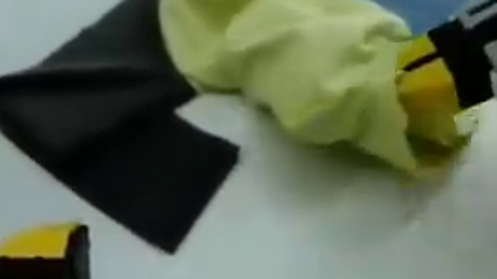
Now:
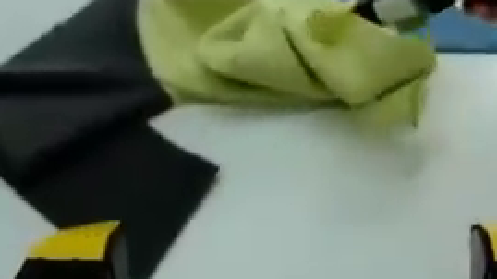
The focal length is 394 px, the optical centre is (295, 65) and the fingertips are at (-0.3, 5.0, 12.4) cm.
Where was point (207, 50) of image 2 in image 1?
[226, 45]
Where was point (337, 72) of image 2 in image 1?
[351, 64]
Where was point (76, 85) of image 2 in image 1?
[106, 82]
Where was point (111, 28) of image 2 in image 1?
[136, 29]
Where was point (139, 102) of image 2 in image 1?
[165, 94]
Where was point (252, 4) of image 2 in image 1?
[266, 2]
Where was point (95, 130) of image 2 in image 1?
[126, 121]
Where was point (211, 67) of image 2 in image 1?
[230, 60]
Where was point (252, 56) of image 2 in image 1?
[268, 50]
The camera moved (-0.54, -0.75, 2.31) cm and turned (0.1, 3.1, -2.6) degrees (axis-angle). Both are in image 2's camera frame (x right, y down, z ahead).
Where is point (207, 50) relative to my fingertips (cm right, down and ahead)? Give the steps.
Same point in image 1: (226, 45)
Lens distortion: small
Without the rotation = (226, 45) rotated by (-0.1, -3.1, 2.6) degrees = (205, 42)
Shift in y = 42 − 50 = -8 px, too small to triangulate
Estimated depth ≈ 29.1 cm
Right of the camera = (x − centre x) × depth ÷ focal length = (207 − 295) × 29.1 ÷ 394 = -6.5 cm
Down from the camera = (y − centre y) × depth ÷ focal length = (50 − 65) × 29.1 ÷ 394 = -1.1 cm
From the fingertips = (right, down, depth) − fingertips = (-6.5, -1.1, 29.1) − (-0.3, 5.0, 12.4) = (-6.2, -6.1, 16.7) cm
Between the fingers? no
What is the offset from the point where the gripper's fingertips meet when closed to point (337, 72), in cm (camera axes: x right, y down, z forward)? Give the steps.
Same point in image 1: (351, 64)
Lens distortion: small
Without the rotation = (351, 64) rotated by (-0.1, -3.1, 2.6) degrees = (329, 67)
Shift in x = 329 − 337 = -8 px, too small to triangulate
Estimated depth ≈ 26.5 cm
Right of the camera = (x − centre x) × depth ÷ focal length = (337 − 295) × 26.5 ÷ 394 = 2.8 cm
Down from the camera = (y − centre y) × depth ÷ focal length = (72 − 65) × 26.5 ÷ 394 = 0.5 cm
From the fingertips = (right, down, depth) − fingertips = (2.8, 0.5, 26.5) − (-0.3, 5.0, 12.4) = (3.1, -4.5, 14.1) cm
Between the fingers? no
